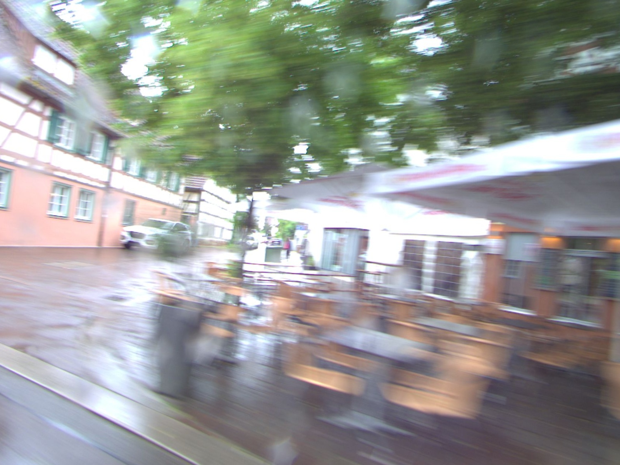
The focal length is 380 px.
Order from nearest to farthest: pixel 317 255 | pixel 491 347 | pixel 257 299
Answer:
pixel 257 299
pixel 491 347
pixel 317 255

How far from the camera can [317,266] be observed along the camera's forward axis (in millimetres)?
20043

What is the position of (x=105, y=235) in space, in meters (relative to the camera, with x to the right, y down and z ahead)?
(-9.49, 0.14, 17.35)

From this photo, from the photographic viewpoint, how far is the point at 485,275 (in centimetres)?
1070

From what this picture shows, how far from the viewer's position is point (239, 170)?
18.2 ft

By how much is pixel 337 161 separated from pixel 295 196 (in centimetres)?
119

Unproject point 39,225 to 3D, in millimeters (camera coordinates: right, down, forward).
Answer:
(-9888, -241, 13582)

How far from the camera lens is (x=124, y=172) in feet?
60.0

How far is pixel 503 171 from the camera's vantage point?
336 cm

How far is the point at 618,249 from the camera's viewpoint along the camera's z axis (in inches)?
326

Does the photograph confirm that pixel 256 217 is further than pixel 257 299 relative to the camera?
No

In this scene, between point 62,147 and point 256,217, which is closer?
point 256,217

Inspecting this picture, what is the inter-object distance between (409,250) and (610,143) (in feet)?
41.1

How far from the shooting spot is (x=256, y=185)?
679 cm

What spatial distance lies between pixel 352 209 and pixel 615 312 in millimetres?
5845

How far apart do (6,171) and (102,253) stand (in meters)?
4.20

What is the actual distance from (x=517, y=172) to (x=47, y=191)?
612 inches

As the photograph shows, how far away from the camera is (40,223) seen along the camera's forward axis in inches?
535

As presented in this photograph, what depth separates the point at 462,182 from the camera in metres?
3.73

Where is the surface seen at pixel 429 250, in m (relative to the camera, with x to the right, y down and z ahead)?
(3.98, 0.57, 12.89)

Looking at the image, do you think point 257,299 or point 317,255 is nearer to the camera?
point 257,299

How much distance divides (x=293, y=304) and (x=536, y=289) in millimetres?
6655

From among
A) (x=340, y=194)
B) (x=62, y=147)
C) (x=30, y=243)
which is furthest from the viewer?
(x=62, y=147)
